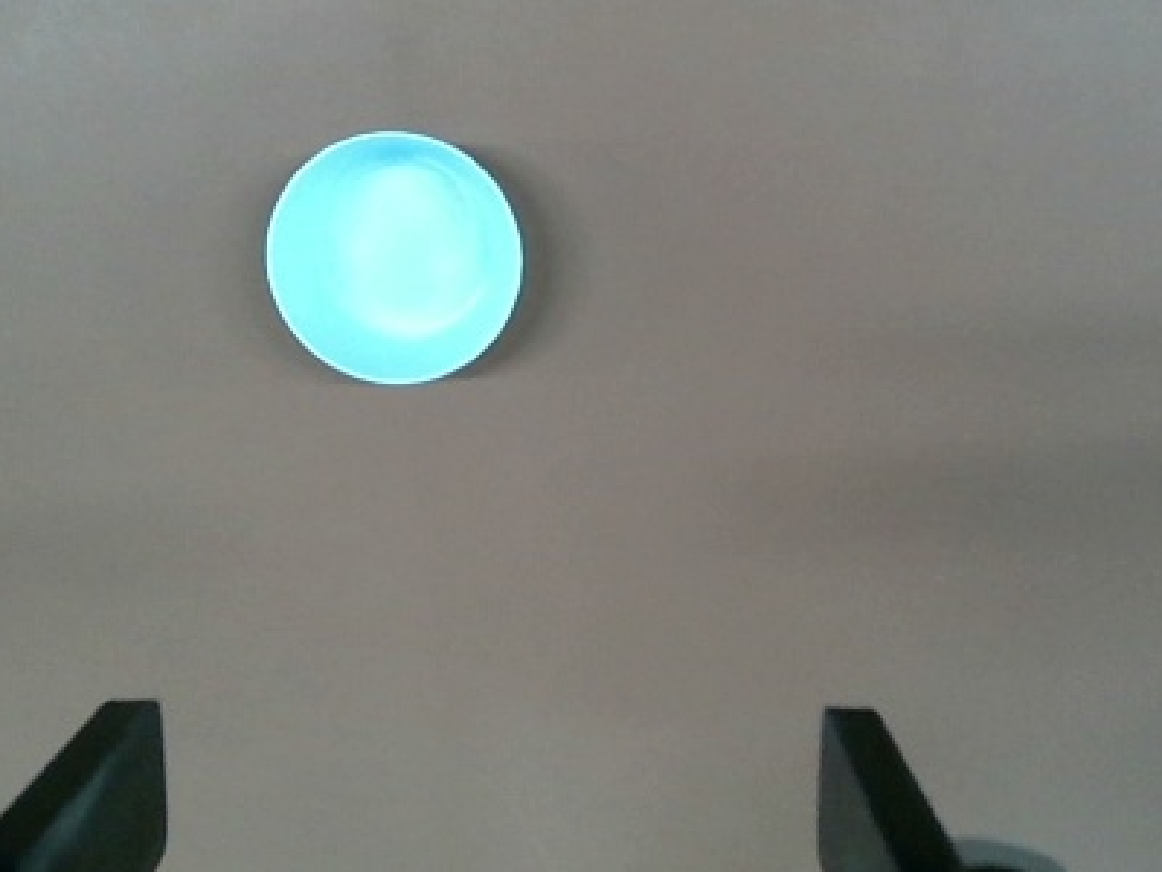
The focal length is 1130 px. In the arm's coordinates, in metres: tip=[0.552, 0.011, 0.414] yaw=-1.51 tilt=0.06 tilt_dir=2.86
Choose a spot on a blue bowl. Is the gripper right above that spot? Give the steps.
Blue bowl: pixel (390, 239)
Going straight down, the gripper lands at: (564, 298)
Offset right in the picture ≈ -0.086 m
Offset up in the picture ≈ 0.031 m
Picture right, in the arm's axes = (cos(yaw), sin(yaw)) = (cos(-1.51), sin(-1.51)) = (0.061, -0.998)
Picture up, in the arm's axes = (-sin(yaw), cos(yaw)) = (0.998, 0.061)
Move = offset right · picture right + offset up · picture up = -0.086 · (0.061, -0.998) + 0.031 · (0.998, 0.061) = (0.026, 0.088) m
Goal = tip + move = (0.552, 0.011) + (0.026, 0.088) = (0.578, 0.099) m
Distance to move = √(0.026² + 0.088²) = 0.092 m
Lined up (within 0.02 m)? 0.092 ≥ 0.02, so no
